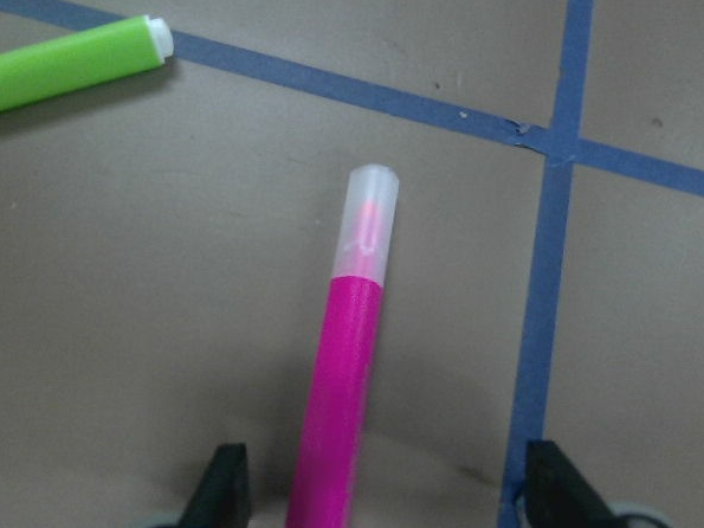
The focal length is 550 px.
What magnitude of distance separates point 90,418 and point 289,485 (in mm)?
57

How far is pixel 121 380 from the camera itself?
0.153 m

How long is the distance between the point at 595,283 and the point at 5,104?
19.2cm

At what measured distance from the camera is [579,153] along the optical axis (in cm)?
19.0

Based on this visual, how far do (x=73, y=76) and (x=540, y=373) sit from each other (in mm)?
168

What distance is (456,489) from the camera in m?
0.154

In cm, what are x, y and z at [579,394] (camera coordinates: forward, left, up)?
(16.5, -6.8, -3.9)

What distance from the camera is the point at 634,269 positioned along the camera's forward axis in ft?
0.587

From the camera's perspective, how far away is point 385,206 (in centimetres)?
16.5

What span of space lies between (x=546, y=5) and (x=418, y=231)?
10.6 centimetres

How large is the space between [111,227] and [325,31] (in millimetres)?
99

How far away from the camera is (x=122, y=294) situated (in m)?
0.160

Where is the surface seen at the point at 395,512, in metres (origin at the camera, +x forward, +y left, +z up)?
(0.151, -0.012, -0.068)

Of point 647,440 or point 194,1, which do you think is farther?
point 194,1

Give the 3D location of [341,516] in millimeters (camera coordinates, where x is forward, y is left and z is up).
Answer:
(140, 3, -64)

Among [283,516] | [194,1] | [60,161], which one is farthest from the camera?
[194,1]

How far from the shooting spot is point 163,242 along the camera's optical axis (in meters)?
0.165

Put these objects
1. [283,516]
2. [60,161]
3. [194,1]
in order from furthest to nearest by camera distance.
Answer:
[194,1]
[60,161]
[283,516]

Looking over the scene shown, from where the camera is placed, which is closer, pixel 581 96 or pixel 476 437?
pixel 476 437

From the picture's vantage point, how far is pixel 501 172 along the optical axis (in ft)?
0.605

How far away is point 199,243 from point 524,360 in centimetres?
10.5

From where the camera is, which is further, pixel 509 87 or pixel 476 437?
pixel 509 87

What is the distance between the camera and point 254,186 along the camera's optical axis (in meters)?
0.174
